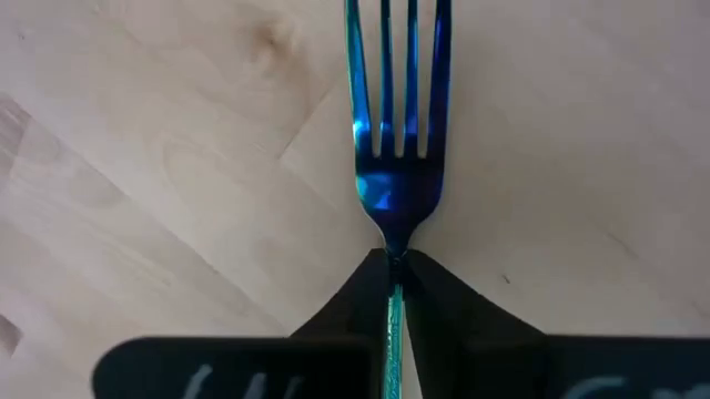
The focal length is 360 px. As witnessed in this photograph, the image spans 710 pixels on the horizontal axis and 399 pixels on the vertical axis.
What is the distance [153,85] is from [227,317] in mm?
77

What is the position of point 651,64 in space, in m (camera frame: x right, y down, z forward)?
(0.069, -0.032, 0.083)

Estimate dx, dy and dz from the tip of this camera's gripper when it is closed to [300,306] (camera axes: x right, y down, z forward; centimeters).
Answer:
(-2.9, 1.6, 0.7)

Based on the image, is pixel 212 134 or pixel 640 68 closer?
pixel 640 68

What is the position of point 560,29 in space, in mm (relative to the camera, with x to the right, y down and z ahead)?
(49, -41, 84)

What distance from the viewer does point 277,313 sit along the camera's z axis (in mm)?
118

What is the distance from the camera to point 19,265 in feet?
0.431

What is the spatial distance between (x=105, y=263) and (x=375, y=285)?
10.3 centimetres

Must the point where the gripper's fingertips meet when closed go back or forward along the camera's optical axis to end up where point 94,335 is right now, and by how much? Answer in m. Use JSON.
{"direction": "forward", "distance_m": 0.025}

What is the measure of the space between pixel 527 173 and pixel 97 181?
0.433 ft

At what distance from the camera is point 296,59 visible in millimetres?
96

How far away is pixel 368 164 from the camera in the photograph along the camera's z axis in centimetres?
9.2

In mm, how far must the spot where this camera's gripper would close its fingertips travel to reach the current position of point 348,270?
13

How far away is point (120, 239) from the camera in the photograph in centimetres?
12.1

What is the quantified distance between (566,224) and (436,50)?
5.7 centimetres

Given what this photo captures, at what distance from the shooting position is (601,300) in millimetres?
99

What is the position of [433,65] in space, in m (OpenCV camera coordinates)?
(0.019, -0.033, 0.086)

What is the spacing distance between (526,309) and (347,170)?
66 mm

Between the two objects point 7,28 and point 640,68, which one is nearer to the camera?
point 640,68

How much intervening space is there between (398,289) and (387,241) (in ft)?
0.046

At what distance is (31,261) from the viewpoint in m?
0.130

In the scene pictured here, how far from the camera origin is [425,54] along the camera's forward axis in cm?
8.9

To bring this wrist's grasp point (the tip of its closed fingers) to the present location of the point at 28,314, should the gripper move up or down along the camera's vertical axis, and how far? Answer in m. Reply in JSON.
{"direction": "down", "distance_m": 0.026}

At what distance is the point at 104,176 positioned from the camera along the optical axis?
115 millimetres
